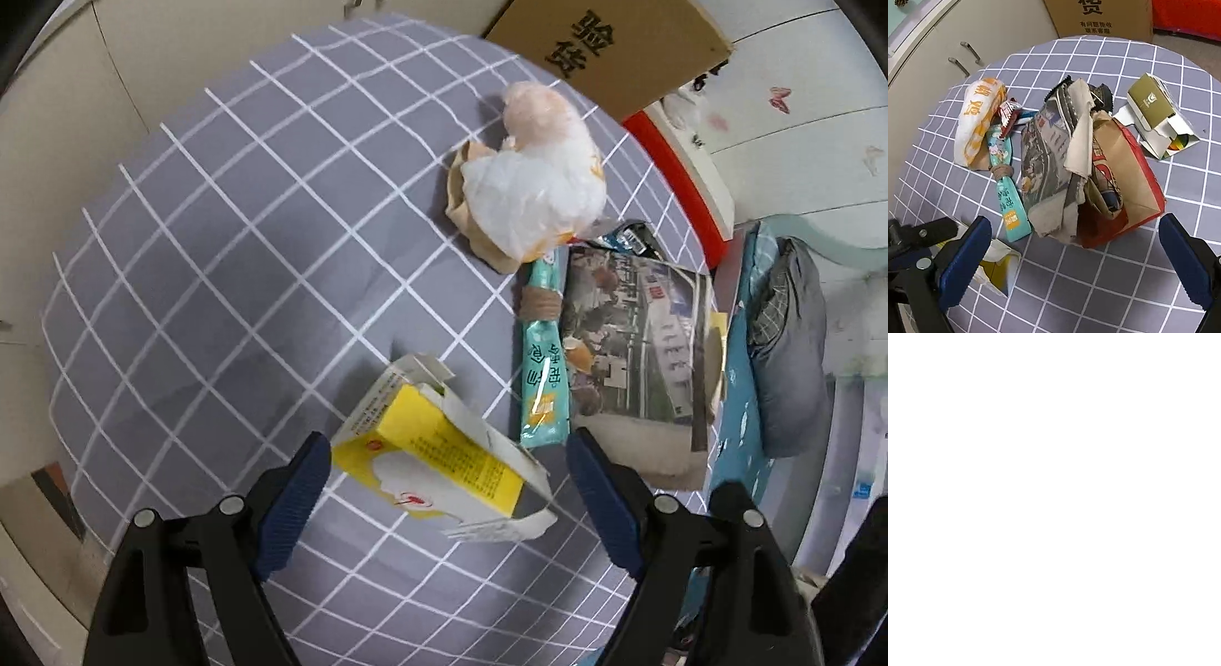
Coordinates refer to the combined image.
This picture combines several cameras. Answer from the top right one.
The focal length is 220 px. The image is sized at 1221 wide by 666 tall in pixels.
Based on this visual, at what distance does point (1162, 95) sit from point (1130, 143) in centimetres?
5.5

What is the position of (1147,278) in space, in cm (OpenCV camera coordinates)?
(8.1, 10.1, 16.6)

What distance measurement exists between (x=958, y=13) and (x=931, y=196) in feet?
1.89

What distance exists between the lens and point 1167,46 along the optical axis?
1038 millimetres

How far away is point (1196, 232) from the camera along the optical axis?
6.42 inches

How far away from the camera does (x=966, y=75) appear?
25.38 inches

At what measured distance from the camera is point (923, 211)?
287mm

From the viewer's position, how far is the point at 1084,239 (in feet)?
0.61

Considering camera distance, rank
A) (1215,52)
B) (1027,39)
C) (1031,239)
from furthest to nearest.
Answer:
(1215,52)
(1027,39)
(1031,239)

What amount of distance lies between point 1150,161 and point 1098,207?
82 millimetres

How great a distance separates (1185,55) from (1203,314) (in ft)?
4.24

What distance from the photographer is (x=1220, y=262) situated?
0.06 meters

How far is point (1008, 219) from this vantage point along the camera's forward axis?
0.22 metres

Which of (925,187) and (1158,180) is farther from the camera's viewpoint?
(925,187)

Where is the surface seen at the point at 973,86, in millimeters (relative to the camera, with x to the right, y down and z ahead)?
(-106, -101, 257)

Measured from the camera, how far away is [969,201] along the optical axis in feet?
0.86

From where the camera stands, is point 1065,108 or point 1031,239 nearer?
point 1065,108
